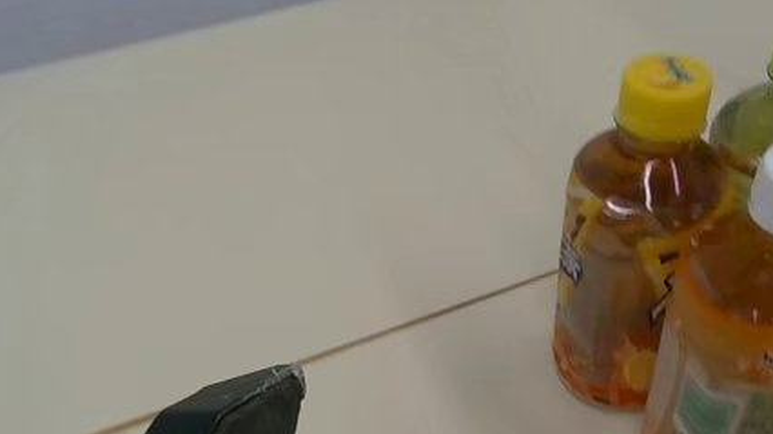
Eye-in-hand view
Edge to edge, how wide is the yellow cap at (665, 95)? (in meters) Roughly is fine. 0.03
